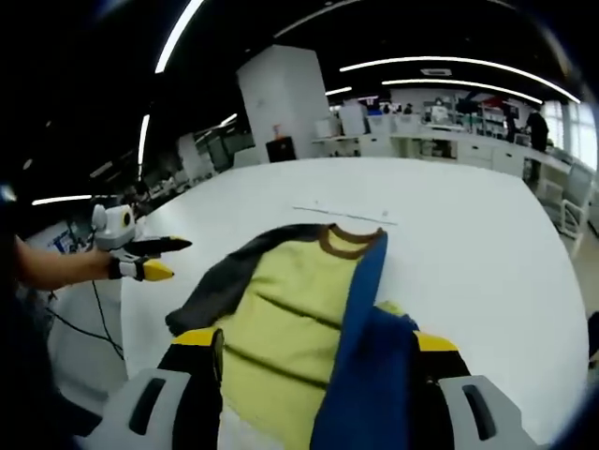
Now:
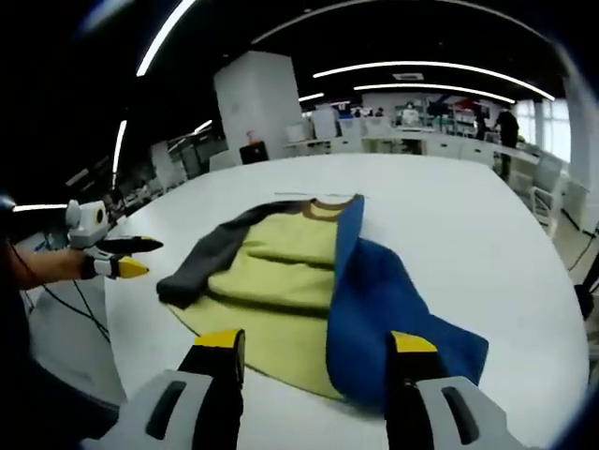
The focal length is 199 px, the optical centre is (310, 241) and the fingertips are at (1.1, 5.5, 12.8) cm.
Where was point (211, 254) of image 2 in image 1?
[218, 291]
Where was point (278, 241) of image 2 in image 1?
[289, 280]
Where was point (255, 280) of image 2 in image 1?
[259, 333]
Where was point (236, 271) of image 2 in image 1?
[241, 317]
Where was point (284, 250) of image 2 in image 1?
[293, 298]
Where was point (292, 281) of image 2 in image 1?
[296, 342]
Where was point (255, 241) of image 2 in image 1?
[265, 276]
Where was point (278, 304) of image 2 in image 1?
[278, 369]
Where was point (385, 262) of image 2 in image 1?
[394, 340]
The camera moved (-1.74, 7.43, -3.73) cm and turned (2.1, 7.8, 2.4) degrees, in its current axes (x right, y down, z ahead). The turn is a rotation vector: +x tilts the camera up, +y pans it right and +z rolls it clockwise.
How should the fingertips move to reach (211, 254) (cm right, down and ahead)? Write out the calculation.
Same point in image 1: (218, 291)
Lens distortion: too large to triangulate
Depth ≈ 29.3 cm
Right of the camera ≈ -15.9 cm
Down from the camera ≈ 2.1 cm
From the fingertips = (right, down, depth) − fingertips = (-15.9, 2.1, 29.3) − (1.1, 5.5, 12.8) = (-17.0, -3.4, 16.5) cm
If I closed now, would that point be between the fingertips? no
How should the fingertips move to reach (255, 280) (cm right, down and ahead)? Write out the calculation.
Same point in image 1: (259, 333)
Lens distortion: too large to triangulate
Depth ≈ 24.3 cm
Right of the camera ≈ -6.9 cm
Down from the camera ≈ 5.0 cm
From the fingertips = (right, down, depth) − fingertips = (-6.9, 5.0, 24.3) − (1.1, 5.5, 12.8) = (-8.0, -0.5, 11.5) cm
If I closed now, would that point be between the fingertips? no
